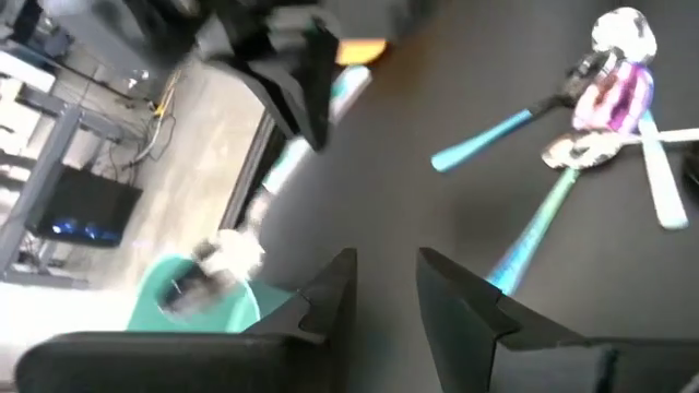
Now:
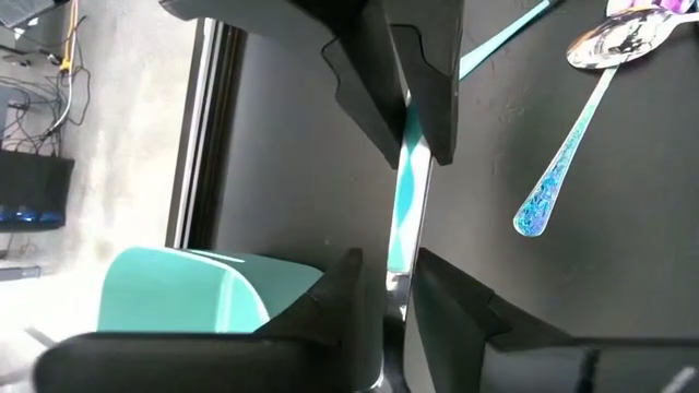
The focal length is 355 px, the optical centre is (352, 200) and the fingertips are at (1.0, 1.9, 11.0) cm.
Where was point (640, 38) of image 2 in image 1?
[599, 149]
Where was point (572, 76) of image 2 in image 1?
[545, 171]
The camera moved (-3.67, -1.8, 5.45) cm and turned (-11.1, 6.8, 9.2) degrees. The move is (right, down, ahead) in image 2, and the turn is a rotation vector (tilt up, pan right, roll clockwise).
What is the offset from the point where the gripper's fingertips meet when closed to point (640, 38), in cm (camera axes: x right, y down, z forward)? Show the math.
Same point in image 1: (599, 149)
Lens distortion: small
Without the rotation = (599, 149) rotated by (11.1, -6.8, -9.2) degrees = (537, 47)
Parallax in x = 537 - 640 = -103 px
Pixels from centre = 537 - 352 = 185 px
Depth = (focal length * move right - pixels from centre * move ahead) / parallax = (355 * (-3.67) - 185 * 5.45) / (-103) = (-1302.85 - 1008.25) / (-103) = -2311.1 / (-103) = 22.4 cm
Right of the camera ~ 18.4 cm
Down from the camera ~ -10.3 cm
Offset = (right, down, depth) - fingertips = (18.4, -10.3, 22.4) - (1.0, 1.9, 11.0) = (17.4, -12.2, 11.4) cm
If I closed now, would that point be between the fingertips? no
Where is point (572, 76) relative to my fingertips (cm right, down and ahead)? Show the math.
Same point in image 1: (545, 171)
Lens distortion: small
Without the rotation = (545, 171) rotated by (11.1, -6.8, -9.2) degrees = (488, 76)
Parallax in x = 488 - 572 = -84 px
Pixels from centre = 488 - 352 = 136 px
Depth = (focal length * move right - pixels from centre * move ahead) / parallax = (355 * (-3.67) - 136 * 5.45) / (-84) = (-1302.85 - 741.2) / (-84) = -2044.05 / (-84) = 24.3 cm
Right of the camera ~ 15.3 cm
Down from the camera ~ -8.6 cm
Offset = (right, down, depth) - fingertips = (15.3, -8.6, 24.3) - (1.0, 1.9, 11.0) = (14.3, -10.5, 13.3) cm
If I closed now, would that point be between the fingertips? no
